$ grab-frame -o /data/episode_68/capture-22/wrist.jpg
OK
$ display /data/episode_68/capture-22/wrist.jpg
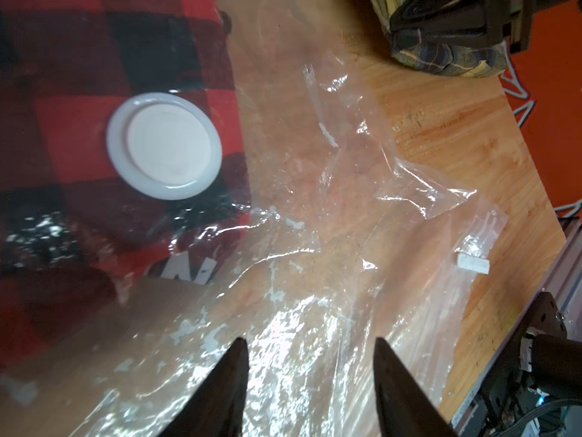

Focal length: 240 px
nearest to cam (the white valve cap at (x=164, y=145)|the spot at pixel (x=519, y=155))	the white valve cap at (x=164, y=145)
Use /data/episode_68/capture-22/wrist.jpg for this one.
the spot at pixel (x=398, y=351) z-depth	22.9 cm
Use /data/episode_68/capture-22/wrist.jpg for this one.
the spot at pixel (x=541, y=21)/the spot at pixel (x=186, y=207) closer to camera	the spot at pixel (x=186, y=207)
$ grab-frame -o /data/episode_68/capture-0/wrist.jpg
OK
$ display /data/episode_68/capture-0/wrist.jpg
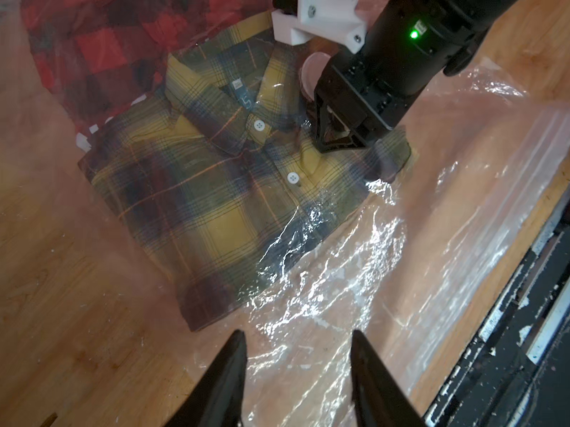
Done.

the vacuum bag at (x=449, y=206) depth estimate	27.2 cm
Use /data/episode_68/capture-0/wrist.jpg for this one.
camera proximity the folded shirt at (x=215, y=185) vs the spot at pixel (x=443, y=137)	the folded shirt at (x=215, y=185)
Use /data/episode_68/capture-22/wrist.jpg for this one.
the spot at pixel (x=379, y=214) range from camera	24.4 cm
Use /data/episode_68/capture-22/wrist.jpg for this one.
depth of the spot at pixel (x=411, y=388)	6.9 cm
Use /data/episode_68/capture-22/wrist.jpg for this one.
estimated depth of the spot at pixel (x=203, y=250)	15.8 cm
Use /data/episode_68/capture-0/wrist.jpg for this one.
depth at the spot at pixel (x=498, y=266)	25.7 cm
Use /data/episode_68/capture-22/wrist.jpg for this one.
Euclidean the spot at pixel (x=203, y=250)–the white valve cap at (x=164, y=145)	6.2 cm
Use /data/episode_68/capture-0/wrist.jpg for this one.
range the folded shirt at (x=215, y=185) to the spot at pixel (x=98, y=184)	14.0 cm
